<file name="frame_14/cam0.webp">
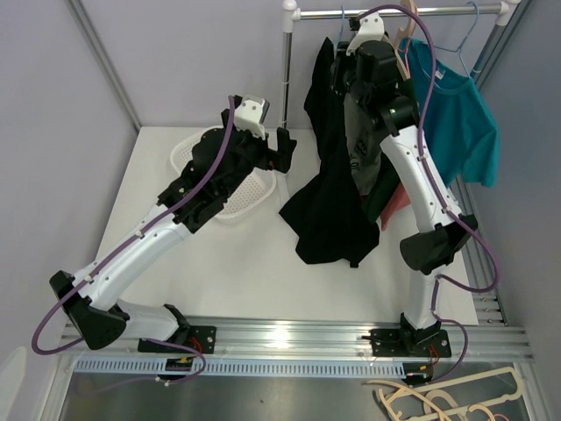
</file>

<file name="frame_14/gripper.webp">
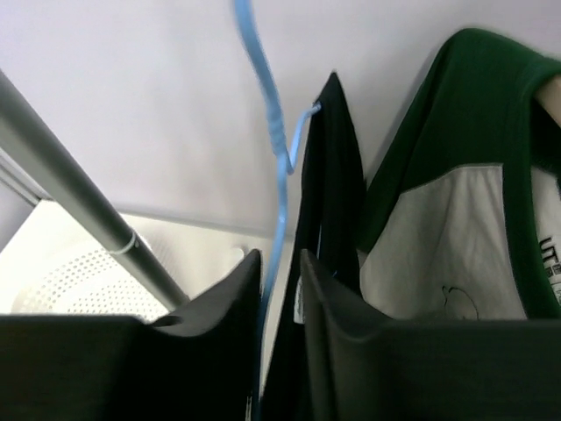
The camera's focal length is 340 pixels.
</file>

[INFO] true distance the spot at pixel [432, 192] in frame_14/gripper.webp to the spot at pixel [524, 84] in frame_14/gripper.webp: 6 inches
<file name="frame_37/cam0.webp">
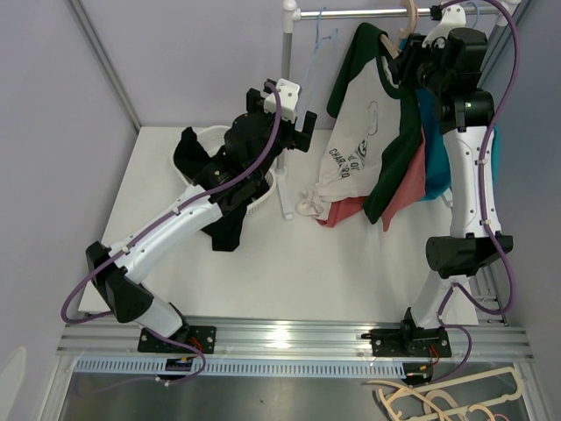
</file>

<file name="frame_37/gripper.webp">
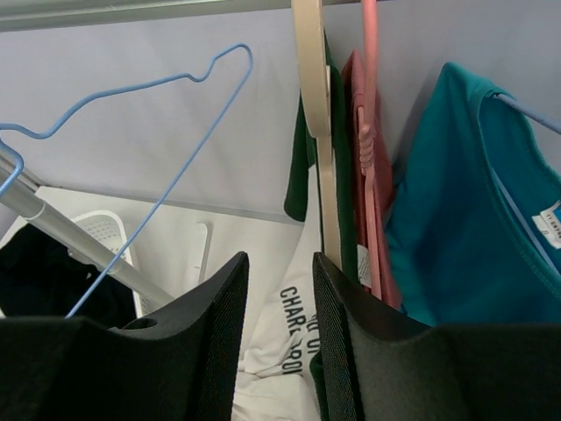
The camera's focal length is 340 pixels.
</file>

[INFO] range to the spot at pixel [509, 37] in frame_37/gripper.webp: 12 inches
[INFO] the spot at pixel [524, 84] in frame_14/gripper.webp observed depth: 7 inches
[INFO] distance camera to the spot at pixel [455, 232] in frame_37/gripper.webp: 15 inches
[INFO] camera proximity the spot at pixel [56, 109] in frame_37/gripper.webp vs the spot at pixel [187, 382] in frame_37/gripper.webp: the spot at pixel [187, 382] in frame_37/gripper.webp
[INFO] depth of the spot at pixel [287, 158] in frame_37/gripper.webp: 21 inches
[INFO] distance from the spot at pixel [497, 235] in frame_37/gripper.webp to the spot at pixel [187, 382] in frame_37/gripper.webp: 12 inches
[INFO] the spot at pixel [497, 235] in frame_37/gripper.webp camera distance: 11 inches
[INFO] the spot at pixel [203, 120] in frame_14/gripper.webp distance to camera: 18 inches
